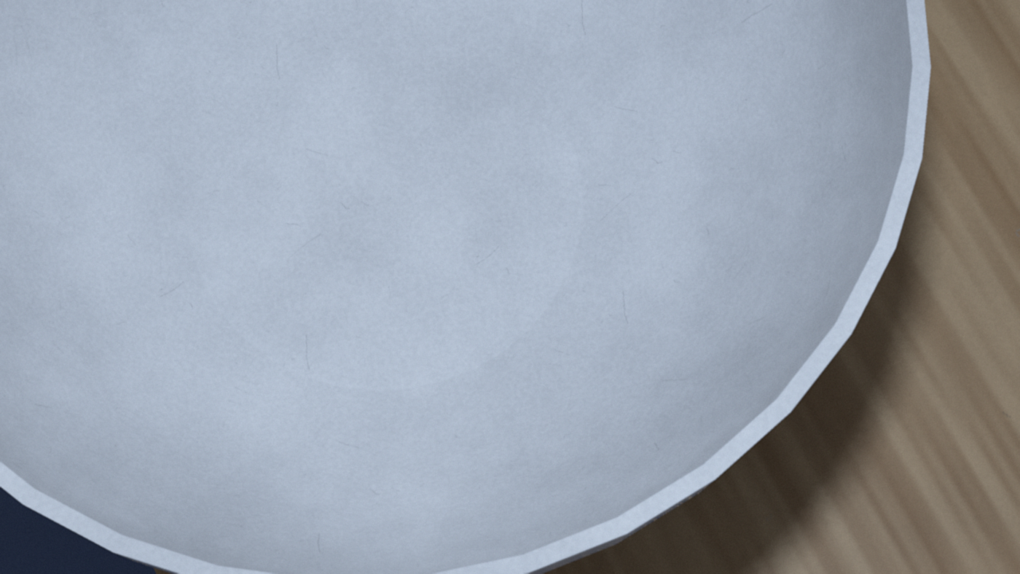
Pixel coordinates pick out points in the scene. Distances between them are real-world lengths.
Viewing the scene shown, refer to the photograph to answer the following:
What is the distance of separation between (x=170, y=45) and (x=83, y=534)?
133 mm

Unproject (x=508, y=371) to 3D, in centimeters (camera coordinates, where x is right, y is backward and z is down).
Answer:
(0.0, -49.4, 1.6)

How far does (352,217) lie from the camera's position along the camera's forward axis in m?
0.51

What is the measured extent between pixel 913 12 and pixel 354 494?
0.13 meters

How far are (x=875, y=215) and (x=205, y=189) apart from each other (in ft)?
0.45

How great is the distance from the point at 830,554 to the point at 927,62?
10.0 cm

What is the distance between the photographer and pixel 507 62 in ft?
1.70

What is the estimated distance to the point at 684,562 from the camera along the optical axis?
1.599 ft

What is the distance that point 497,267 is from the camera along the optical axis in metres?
0.50

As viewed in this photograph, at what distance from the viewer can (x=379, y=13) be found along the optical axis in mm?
520

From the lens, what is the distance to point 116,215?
1.649 feet

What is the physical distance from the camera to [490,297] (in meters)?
0.50

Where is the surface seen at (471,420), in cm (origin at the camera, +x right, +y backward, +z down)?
(-0.7, -48.9, 2.5)

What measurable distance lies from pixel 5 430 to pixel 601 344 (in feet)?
0.37

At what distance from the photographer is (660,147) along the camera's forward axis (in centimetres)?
50.5

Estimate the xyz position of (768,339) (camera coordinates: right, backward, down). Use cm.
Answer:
(4.5, -46.0, 0.9)

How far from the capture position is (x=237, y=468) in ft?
1.57
